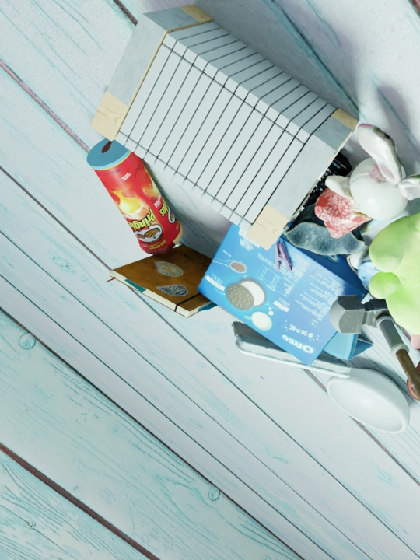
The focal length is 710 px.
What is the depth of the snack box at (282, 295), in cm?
116.7
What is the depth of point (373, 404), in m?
1.369
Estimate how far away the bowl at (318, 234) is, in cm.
101.7
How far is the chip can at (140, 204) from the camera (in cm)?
125.5
